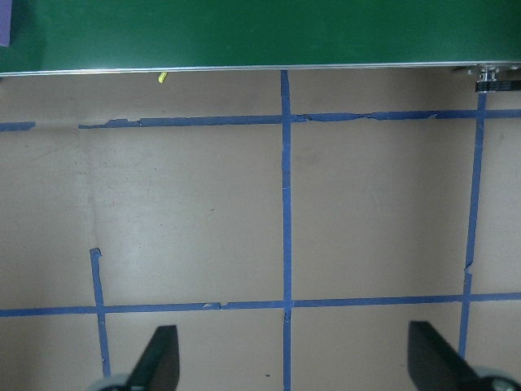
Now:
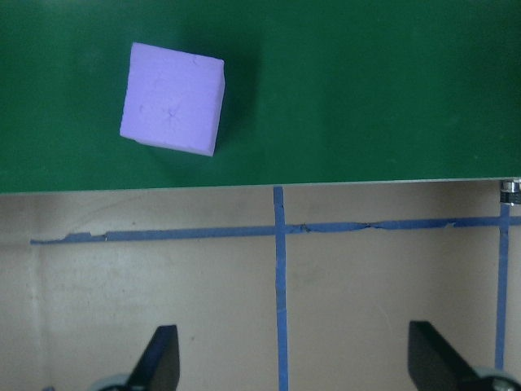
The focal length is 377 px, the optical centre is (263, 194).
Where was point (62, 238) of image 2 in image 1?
[104, 123]
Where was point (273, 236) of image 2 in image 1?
[281, 124]
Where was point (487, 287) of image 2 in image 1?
[463, 172]
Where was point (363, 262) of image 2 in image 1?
[356, 148]
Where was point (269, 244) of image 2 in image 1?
[277, 131]
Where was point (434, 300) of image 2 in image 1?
[417, 183]
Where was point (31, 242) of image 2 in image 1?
[79, 126]
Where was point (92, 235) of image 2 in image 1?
[129, 120]
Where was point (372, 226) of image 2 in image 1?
[365, 116]
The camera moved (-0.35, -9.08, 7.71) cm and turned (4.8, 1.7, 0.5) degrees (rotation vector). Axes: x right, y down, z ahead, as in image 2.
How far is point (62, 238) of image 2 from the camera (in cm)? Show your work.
In image 1: (104, 123)
Lens distortion: small
Corrected for the turn = (104, 123) rotated by (-4.8, -1.7, -0.5) degrees = (92, 156)
Parallax in y = 156 - 238 = -82 px
Pixels from centre = 156 - 194 = -38 px
Depth = (focal length · move down - pixels from centre · move ahead) / parallax = (377 · (-9.08) - (-38) · 7.71) / (-82) = (-3423.16 - (-292.98)) / (-82) = -3130.18 / (-82) = 38.2 cm
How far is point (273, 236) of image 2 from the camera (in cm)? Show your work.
In image 1: (281, 124)
Lens distortion: small
Corrected for the turn = (281, 124) rotated by (-4.8, -1.7, -0.5) degrees = (269, 156)
Parallax in y = 156 - 236 = -80 px
Pixels from centre = 156 - 194 = -38 px
Depth = (focal length · move down - pixels from centre · move ahead) / parallax = (377 · (-9.08) - (-38) · 7.71) / (-80) = (-3423.16 - (-292.98)) / (-80) = -3130.18 / (-80) = 39.1 cm
